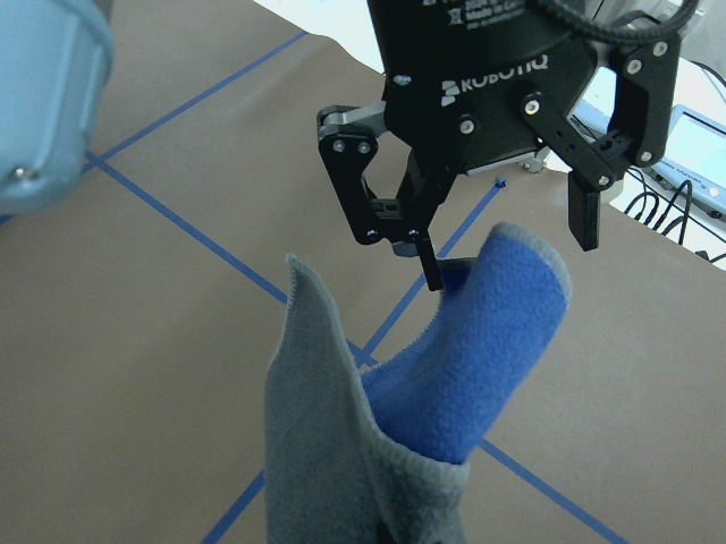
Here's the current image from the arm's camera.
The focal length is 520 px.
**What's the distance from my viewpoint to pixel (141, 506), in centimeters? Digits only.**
44

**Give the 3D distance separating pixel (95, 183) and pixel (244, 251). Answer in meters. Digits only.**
0.20

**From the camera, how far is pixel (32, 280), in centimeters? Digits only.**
54

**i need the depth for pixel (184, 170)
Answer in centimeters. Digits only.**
65

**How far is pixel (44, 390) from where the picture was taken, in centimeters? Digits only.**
48

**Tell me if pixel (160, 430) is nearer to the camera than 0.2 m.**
No.

